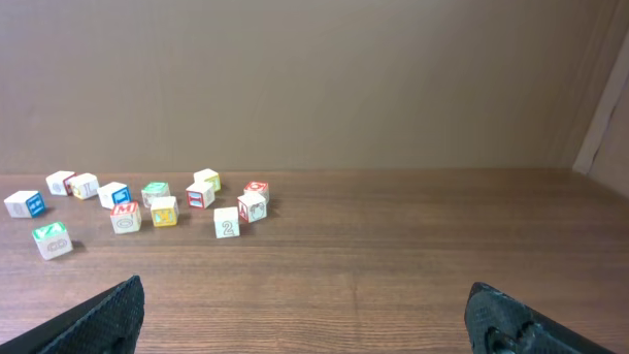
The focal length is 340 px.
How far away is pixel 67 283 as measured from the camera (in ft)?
1.17

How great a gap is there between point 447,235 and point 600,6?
459 mm

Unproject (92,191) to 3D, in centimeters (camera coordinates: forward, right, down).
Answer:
(52.6, -35.9, 2.3)

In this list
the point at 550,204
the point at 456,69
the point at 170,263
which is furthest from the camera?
the point at 456,69

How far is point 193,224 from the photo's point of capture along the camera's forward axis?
0.46 m

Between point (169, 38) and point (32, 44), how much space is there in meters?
0.22

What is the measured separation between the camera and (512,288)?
361 millimetres

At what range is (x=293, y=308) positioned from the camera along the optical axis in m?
0.33

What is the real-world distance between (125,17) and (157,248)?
367 mm

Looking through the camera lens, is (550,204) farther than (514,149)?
No

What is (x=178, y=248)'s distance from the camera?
41.5 cm

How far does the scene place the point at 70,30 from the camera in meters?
0.51

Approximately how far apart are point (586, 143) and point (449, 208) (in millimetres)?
350

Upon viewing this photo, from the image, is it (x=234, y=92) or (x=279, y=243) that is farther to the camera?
(x=234, y=92)

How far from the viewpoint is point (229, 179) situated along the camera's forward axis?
600mm

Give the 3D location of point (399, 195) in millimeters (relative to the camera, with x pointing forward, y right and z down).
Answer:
(549, 138, 30)

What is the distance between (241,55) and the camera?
1.790ft

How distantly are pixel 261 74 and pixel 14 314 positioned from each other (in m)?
0.44

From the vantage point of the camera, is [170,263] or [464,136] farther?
[464,136]

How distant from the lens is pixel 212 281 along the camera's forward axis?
36.3 cm

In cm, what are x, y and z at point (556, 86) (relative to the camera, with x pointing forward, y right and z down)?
(59.5, 42.6, -16.0)

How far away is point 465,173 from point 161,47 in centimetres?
57.6

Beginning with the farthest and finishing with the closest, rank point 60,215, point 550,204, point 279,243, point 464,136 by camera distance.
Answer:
point 464,136 → point 550,204 → point 60,215 → point 279,243
